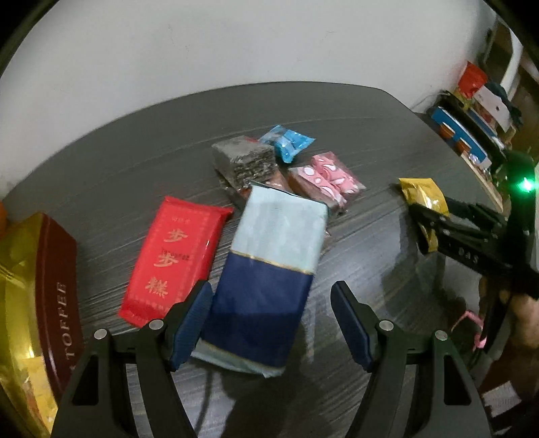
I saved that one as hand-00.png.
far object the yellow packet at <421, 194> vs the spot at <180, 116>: the spot at <180, 116>
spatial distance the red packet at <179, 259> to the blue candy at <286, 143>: 0.139 metres
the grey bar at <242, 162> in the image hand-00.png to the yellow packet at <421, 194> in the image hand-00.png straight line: 0.189 metres
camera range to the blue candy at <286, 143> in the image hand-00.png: 0.186 metres
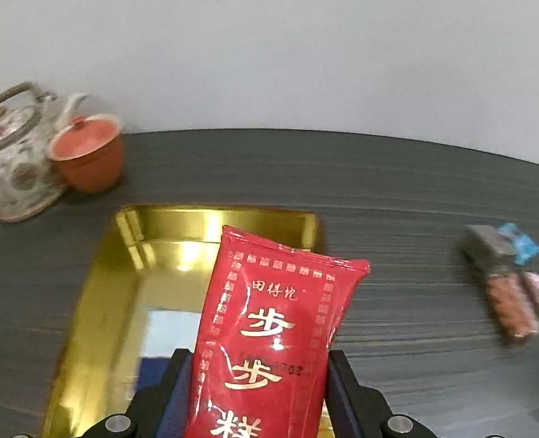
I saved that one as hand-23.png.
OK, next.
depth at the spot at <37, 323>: 0.248 metres
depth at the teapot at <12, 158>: 0.300 metres
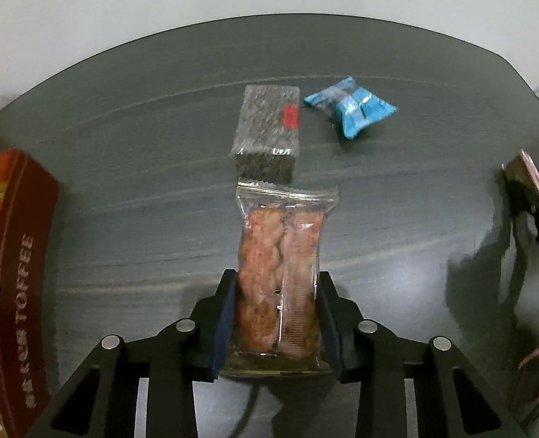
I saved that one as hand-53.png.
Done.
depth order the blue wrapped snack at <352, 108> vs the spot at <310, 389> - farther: the blue wrapped snack at <352, 108>
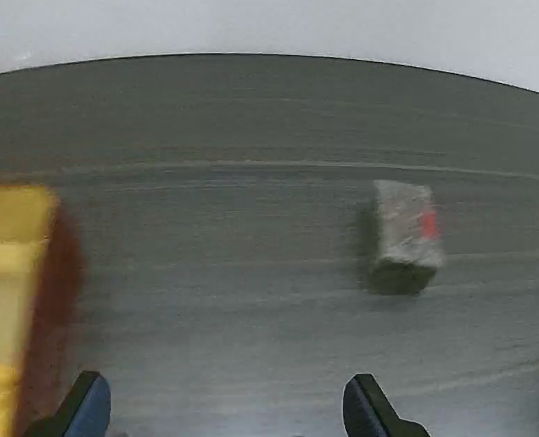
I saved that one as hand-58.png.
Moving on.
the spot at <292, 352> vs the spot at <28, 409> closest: the spot at <28, 409>
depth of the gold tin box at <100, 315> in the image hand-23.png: 0.240 metres
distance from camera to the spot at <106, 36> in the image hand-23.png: 0.359 metres
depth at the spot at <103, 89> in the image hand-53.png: 0.197 metres
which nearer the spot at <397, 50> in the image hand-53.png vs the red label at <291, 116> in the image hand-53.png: the red label at <291, 116> in the image hand-53.png
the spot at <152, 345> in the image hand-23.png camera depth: 0.212 metres
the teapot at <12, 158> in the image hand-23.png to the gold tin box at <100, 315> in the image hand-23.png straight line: 0.218 metres
